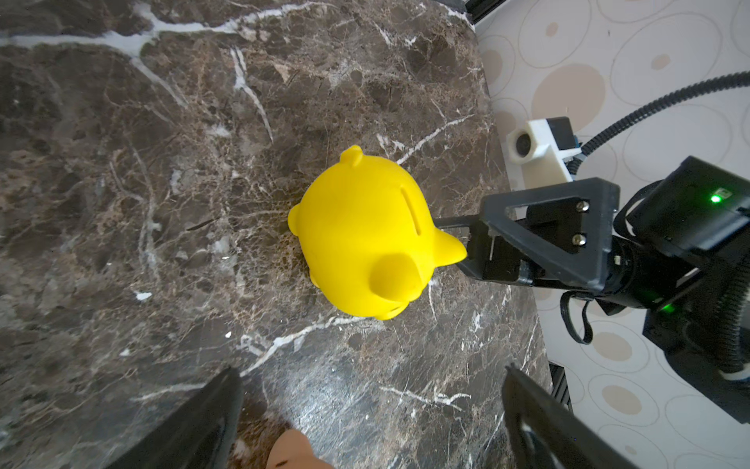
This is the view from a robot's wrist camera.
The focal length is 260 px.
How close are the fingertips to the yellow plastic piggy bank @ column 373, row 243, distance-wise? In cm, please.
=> 8.0 centimetres
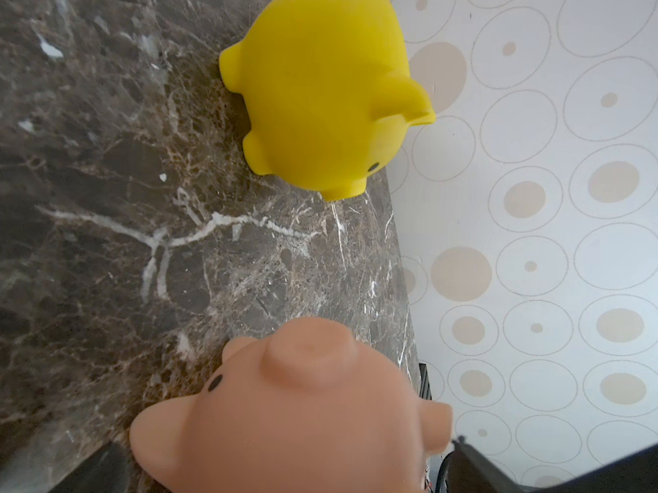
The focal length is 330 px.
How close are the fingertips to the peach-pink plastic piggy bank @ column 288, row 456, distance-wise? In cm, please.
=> 0.3 centimetres
